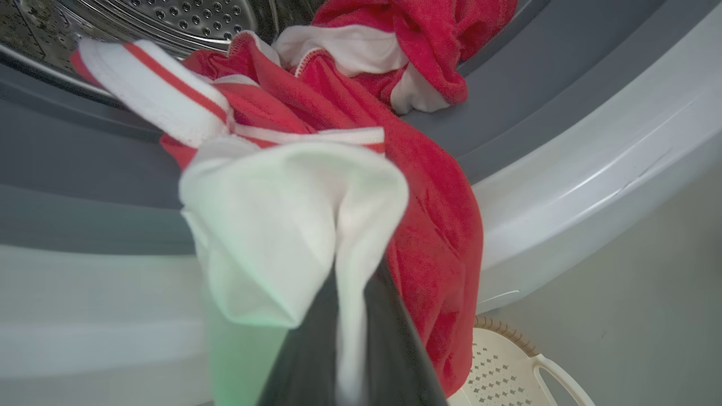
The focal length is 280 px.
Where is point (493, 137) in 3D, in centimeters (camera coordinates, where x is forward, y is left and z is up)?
(12.7, -6.2, 2.7)

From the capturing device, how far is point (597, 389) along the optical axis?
14.52 inches

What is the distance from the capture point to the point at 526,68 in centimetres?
12.3

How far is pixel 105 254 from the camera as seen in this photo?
11.3 centimetres

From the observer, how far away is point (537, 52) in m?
0.12

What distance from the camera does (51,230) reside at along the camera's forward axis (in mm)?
103

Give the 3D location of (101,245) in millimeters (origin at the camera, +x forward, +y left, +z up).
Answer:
(112, 108, -21)

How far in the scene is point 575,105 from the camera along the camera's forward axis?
104 millimetres

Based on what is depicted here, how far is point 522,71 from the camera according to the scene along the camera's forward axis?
0.406 ft

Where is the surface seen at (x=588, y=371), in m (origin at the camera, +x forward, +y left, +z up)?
(0.386, -0.333, -0.257)

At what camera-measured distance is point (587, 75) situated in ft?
0.33

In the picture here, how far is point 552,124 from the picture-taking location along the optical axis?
0.361 ft
